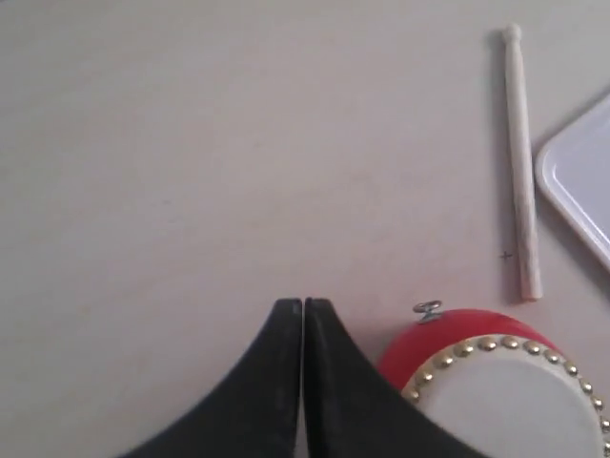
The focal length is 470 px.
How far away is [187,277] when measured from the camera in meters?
0.384

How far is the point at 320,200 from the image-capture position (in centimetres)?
38.7

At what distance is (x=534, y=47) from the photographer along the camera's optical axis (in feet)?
1.291

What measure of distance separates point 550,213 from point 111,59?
386 mm

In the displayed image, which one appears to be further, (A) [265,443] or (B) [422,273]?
(B) [422,273]

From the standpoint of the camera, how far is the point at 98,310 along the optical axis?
385 mm

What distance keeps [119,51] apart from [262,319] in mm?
259

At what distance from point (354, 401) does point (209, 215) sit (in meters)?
0.329

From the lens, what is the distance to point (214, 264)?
0.385m

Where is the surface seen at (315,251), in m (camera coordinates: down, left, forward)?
(0.036, -0.010, 0.382)

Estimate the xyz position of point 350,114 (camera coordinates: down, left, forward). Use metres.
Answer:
(-0.079, -0.039, 0.394)

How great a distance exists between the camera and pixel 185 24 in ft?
1.341

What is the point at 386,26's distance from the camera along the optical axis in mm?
401

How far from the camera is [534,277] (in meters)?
0.365

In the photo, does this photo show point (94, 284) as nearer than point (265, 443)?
No

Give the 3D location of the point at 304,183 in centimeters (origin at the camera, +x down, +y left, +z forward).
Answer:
(-2.0, -0.1, 38.9)

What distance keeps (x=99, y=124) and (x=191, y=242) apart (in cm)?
12.9

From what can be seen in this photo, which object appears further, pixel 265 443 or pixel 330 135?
pixel 330 135

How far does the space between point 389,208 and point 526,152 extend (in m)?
0.118

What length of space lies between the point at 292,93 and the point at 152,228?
0.163 metres

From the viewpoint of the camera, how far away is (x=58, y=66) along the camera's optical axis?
409 mm
